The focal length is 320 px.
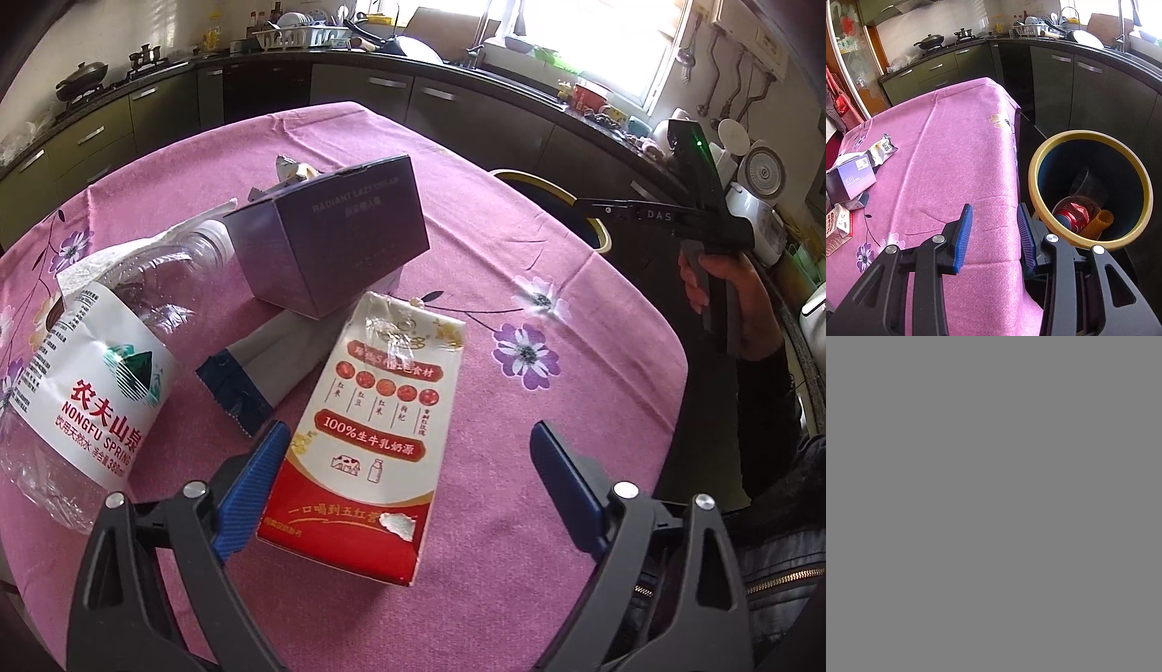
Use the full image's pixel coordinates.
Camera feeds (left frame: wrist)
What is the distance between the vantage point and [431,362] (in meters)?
0.130

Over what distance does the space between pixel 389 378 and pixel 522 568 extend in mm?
111

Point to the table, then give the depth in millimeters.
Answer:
(594, 414), 171 millimeters

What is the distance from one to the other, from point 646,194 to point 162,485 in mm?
939

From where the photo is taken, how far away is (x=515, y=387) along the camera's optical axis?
172mm

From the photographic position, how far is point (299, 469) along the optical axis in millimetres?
94

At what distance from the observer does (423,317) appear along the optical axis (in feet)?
0.464

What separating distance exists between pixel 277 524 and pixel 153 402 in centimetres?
7.3

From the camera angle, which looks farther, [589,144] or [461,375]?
[589,144]

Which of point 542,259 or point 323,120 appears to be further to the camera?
point 323,120

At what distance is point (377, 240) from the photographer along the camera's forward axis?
5.48 inches

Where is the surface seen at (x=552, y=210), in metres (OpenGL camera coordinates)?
(0.272, 0.246, -0.526)

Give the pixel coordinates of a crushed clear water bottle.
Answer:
[98, 373]

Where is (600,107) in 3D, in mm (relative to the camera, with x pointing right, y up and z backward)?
(684, 830, -745)

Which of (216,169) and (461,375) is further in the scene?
(216,169)

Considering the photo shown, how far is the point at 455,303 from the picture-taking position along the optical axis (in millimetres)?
201

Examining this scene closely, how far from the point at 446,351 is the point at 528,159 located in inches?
31.29

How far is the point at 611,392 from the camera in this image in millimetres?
183

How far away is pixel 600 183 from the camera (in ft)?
2.072

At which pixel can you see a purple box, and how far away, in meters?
(336,238), 0.123 meters
